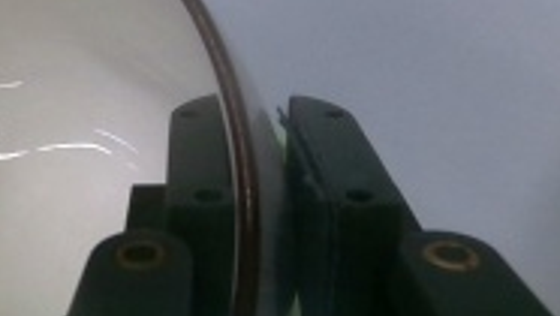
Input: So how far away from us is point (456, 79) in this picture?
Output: About 16.6cm from the camera.
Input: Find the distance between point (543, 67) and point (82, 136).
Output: Around 11.0cm.
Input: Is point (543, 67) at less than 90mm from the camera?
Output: no
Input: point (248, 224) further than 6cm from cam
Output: yes
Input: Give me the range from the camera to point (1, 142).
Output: Maybe 12.7cm.
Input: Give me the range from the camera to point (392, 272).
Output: Roughly 7.3cm from the viewpoint.
